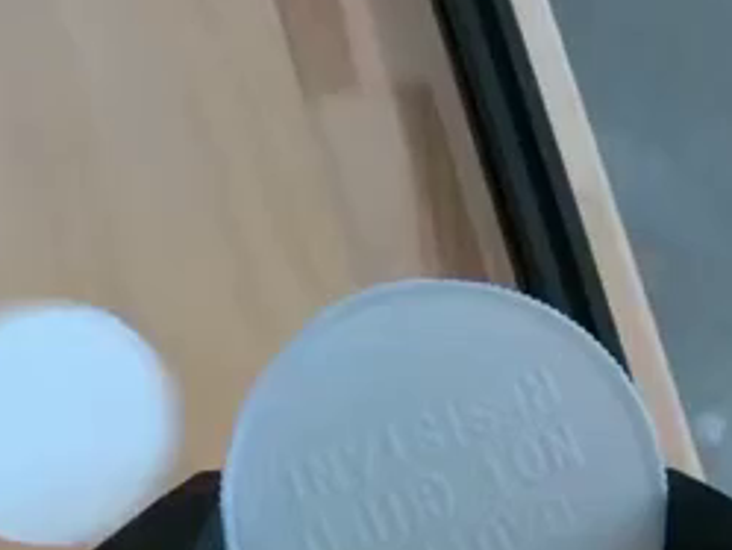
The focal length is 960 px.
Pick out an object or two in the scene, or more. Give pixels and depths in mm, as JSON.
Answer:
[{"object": "white cap", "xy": [445, 536], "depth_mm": 89}]

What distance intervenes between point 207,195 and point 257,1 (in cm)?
6.1

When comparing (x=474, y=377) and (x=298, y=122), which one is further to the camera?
(x=298, y=122)

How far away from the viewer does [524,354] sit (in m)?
0.092

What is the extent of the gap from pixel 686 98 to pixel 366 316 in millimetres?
1337

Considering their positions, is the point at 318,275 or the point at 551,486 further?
the point at 318,275

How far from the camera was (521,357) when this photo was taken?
0.301ft

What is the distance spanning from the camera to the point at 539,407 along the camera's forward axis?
91 mm

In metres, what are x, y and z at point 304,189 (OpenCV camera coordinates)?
(-0.017, -0.023, 0.265)

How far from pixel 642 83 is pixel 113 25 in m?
1.163

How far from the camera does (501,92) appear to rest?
31.6cm

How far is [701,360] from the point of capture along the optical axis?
48.03 inches

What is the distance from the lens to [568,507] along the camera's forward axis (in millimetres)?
89

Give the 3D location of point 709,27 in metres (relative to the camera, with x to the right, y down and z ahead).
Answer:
(0.486, -0.345, 1.374)

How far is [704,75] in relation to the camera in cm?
134.8

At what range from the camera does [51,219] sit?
0.252 metres

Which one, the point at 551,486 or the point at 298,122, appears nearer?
the point at 551,486
